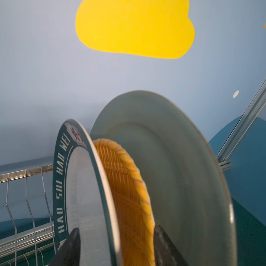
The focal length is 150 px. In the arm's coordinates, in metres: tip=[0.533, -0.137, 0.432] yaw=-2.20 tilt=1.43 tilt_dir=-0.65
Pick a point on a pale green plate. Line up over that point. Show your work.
Pale green plate: pixel (171, 161)
Spot straight below the gripper: (114, 233)
Gap right in the image ≈ 0.044 m
Gap up in the image ≈ 0.045 m
Image right, in the arm's axes = (cos(yaw), sin(yaw)) = (cos(-2.20), sin(-2.20)) = (-0.589, -0.808)
Image up, in the arm's axes = (-sin(yaw), cos(yaw)) = (0.808, -0.589)
Move = gap right * image right + gap up * image up = 0.044 * (-0.589, -0.808) + 0.045 * (0.808, -0.589) = (0.010, -0.062) m
New position = tip + move = (0.533, -0.137) + (0.010, -0.062) = (0.543, -0.199) m
Distance to move = sqrt(0.010^2 + (-0.062)^2) = 0.063 m
Lined up to begin with (within 0.02 m)? 0.063 >= 0.02, so no
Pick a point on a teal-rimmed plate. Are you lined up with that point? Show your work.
Teal-rimmed plate: pixel (62, 184)
Spot straight below the gripper: (114, 233)
Gap right in the image ≈ -0.065 m
Gap up in the image ≈ 0.099 m
Image right, in the arm's axes = (cos(yaw), sin(yaw)) = (cos(-2.20), sin(-2.20)) = (-0.589, -0.808)
Image up, in the arm's axes = (-sin(yaw), cos(yaw)) = (0.808, -0.589)
Move = gap right * image right + gap up * image up = -0.065 * (-0.589, -0.808) + 0.099 * (0.808, -0.589) = (0.118, -0.006) m
New position = tip + move = (0.533, -0.137) + (0.118, -0.006) = (0.651, -0.143) m
Distance to move = sqrt(0.118^2 + (-0.006)^2) = 0.118 m
Lined up (within 0.02 m)? 0.118 >= 0.02, so no
